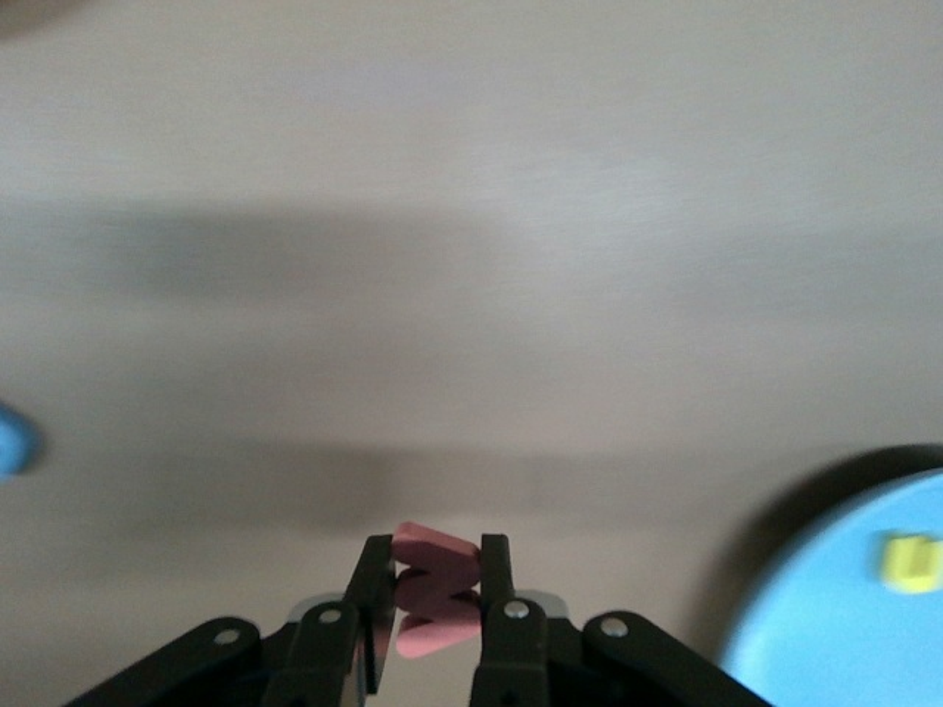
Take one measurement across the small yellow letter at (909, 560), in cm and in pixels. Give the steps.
True size ≈ 2.5 cm
Edge pixels: (909, 535), (909, 594)
Size in the image = 594 − 535 = 59 px
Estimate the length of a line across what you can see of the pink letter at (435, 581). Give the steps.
True size ≈ 3.1 cm
Edge pixels: (435, 530), (435, 650)
Size in the image = 650 − 530 = 120 px
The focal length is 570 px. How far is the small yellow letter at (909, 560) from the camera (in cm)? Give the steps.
Depth = focal length × true size / size in the image = 570 × 2.5 / 59 = 24.2 cm
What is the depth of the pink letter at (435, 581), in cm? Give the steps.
Depth = focal length × true size / size in the image = 570 × 3.1 / 120 = 14.7 cm
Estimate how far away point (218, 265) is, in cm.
20.0
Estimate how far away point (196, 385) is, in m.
0.21
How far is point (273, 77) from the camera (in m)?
0.19
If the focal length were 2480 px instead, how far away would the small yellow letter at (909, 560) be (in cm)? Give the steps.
Depth = focal length × true size / size in the image = 2480 × 2.5 / 59 = 105.1 cm
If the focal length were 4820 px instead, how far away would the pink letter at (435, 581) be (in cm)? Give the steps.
Depth = focal length × true size / size in the image = 4820 × 3.1 / 120 = 124.5 cm
